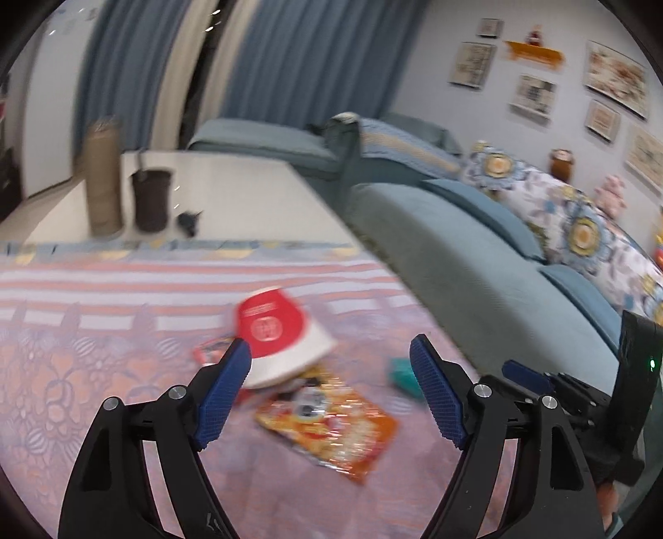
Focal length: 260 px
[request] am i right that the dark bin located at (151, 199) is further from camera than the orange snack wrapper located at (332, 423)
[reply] Yes
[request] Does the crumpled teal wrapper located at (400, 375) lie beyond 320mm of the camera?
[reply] No
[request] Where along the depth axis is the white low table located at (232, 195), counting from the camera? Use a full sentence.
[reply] From the look of it, the white low table located at (232, 195) is 529mm from the camera.
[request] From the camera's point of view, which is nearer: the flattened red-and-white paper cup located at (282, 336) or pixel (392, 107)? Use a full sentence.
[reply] Between the flattened red-and-white paper cup located at (282, 336) and pixel (392, 107), the one that comes first in depth is the flattened red-and-white paper cup located at (282, 336).
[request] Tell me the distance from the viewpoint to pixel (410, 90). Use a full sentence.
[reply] The camera depth at pixel (410, 90) is 1779mm.
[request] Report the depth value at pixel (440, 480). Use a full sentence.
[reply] The camera depth at pixel (440, 480) is 158mm.
